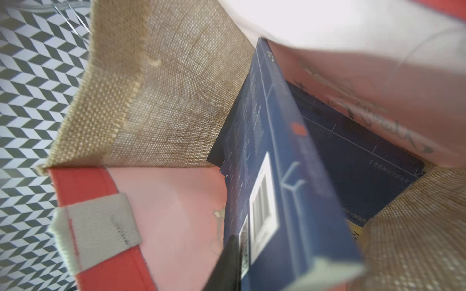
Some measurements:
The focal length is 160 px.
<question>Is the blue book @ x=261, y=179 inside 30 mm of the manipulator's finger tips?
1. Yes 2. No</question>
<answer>2. No</answer>
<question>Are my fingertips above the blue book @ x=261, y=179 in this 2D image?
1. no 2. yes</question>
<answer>1. no</answer>
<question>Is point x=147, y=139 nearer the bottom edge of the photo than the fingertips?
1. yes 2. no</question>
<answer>2. no</answer>
